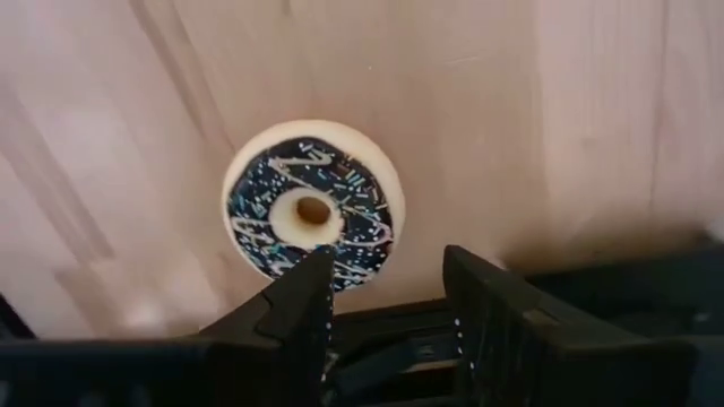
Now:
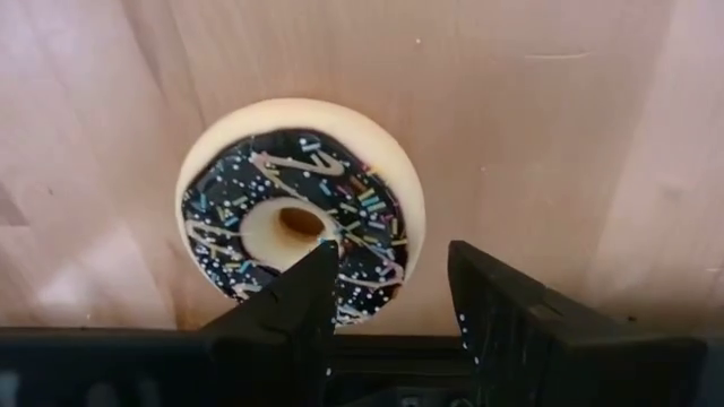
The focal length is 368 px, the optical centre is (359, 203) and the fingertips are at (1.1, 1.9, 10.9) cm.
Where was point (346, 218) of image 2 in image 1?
[340, 194]
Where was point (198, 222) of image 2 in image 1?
[240, 218]
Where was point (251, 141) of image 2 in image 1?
[268, 152]
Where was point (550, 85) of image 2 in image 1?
[468, 79]
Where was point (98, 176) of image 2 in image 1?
[164, 208]
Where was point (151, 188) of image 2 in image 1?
[202, 210]
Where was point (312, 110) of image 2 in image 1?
[305, 124]
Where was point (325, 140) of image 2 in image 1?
[315, 142]
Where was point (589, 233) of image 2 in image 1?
[538, 185]
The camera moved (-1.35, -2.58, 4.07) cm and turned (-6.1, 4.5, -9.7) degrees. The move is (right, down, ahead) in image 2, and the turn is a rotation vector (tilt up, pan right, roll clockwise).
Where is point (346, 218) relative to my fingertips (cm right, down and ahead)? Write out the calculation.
In image 1: (340, 194)
Lens distortion: small
Corrected for the turn = (340, 194) rotated by (6.1, -4.5, 9.7) degrees = (316, 149)
Parallax in y = 149 - 218 = -69 px
Pixels from centre = 149 - 203 = -54 px
Depth = (focal length * move down - pixels from centre * move ahead) / parallax = (368 * (-2.58) - (-54) * 4.07) / (-69) = (-949.44 - (-219.78)) / (-69) = -729.66 / (-69) = 10.6 cm
Right of the camera = (x - centre x) * depth / focal length = (346 - 359) * 10.6 / 368 = -0.4 cm
Down from the camera = (y - centre y) * depth / focal length = (218 - 203) * 10.6 / 368 = 0.4 cm
From the fingertips = (right, down, depth) - fingertips = (-0.4, 0.4, 10.6) - (1.1, 1.9, 10.9) = (-1.5, -1.5, -0.3) cm
Between the fingers? maybe
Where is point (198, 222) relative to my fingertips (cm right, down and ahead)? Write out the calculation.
In image 1: (240, 218)
Lens distortion: small
Corrected for the turn = (240, 218) rotated by (6.1, -4.5, 9.7) degrees = (209, 155)
Parallax in y = 155 - 222 = -67 px
Pixels from centre = 155 - 203 = -48 px
Depth = (focal length * move down - pixels from centre * move ahead) / parallax = (368 * (-2.58) - (-48) * 4.07) / (-67) = (-949.44 - (-195.36)) / (-67) = -754.08 / (-67) = 11.3 cm
Right of the camera = (x - centre x) * depth / focal length = (198 - 359) * 11.3 / 368 = -4.9 cm
Down from the camera = (y - centre y) * depth / focal length = (222 - 203) * 11.3 / 368 = 0.6 cm
From the fingertips = (right, down, depth) - fingertips = (-4.9, 0.6, 11.3) - (1.1, 1.9, 10.9) = (-6.0, -1.3, 0.4) cm
Between the fingers? no
